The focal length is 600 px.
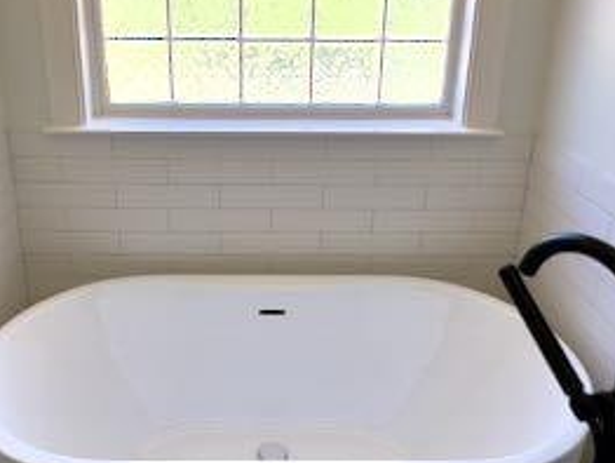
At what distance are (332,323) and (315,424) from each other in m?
0.32

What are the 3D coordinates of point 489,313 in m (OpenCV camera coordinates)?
(0.49, 0.21, 1.75)

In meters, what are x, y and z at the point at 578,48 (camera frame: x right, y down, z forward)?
(0.68, -0.48, 1.55)

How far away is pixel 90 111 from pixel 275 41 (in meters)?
0.58

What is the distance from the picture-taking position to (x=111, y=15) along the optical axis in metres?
1.64

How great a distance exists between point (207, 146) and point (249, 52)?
0.31 meters

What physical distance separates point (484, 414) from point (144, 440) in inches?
37.7

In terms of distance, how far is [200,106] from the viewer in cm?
176

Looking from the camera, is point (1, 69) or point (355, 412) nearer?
point (1, 69)

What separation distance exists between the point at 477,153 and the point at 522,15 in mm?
403

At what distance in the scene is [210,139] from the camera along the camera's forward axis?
1708 mm

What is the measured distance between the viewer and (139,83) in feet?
5.66

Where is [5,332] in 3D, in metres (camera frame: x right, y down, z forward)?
(-0.76, 0.24, 1.47)

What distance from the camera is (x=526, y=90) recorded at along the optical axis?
68.2 inches

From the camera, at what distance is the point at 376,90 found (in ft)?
5.91

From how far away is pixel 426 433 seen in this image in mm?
1845

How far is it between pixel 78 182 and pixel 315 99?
750 mm

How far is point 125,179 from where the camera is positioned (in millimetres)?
1742

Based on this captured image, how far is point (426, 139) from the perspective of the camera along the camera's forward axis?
5.80ft

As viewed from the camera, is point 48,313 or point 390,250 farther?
point 390,250
